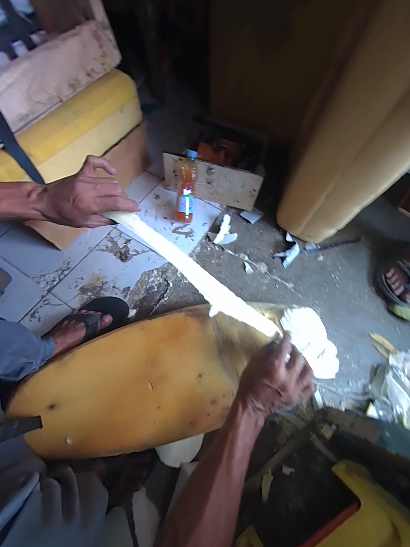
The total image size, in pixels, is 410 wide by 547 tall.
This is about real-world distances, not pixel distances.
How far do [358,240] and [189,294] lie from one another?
67.1 cm

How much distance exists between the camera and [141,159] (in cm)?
77.1

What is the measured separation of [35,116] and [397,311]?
112.0cm

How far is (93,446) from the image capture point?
40.1 centimetres

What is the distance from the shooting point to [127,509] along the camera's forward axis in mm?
418

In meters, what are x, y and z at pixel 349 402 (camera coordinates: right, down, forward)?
(0.394, 0.351, 0.526)

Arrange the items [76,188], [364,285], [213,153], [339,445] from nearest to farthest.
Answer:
[76,188]
[339,445]
[364,285]
[213,153]

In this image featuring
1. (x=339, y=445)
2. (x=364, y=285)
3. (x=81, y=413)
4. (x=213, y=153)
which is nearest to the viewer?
(x=81, y=413)

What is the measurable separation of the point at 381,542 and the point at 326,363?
27.1 cm

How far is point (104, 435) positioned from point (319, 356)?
0.519 m

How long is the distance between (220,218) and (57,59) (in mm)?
563

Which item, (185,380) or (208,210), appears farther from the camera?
(208,210)

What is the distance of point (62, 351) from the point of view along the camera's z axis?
478mm

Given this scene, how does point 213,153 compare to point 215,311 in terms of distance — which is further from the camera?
point 213,153

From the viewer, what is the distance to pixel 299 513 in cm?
43.0

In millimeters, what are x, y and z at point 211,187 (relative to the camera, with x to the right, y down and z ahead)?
(23, -324, 723)

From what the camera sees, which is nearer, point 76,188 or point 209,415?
point 76,188

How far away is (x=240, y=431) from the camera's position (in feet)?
0.963

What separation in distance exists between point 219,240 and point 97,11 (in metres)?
0.665

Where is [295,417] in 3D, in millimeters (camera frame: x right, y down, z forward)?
(239, 382, 511)

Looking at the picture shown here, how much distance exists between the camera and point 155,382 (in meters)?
0.447

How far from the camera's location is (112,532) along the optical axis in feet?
1.208

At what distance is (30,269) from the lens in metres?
0.623
